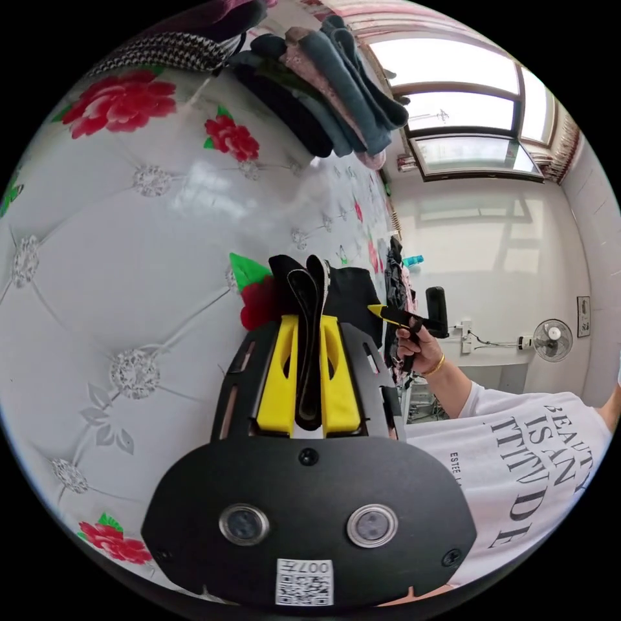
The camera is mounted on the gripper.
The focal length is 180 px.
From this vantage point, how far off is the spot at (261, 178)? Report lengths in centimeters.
20.6 centimeters

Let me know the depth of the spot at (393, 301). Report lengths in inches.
37.9 inches

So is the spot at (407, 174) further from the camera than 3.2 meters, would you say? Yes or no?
no

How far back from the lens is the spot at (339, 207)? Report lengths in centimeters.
43.8 centimeters

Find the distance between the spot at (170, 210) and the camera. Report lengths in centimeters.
11.5 centimeters

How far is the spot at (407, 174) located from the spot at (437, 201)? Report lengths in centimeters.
51.0 centimeters

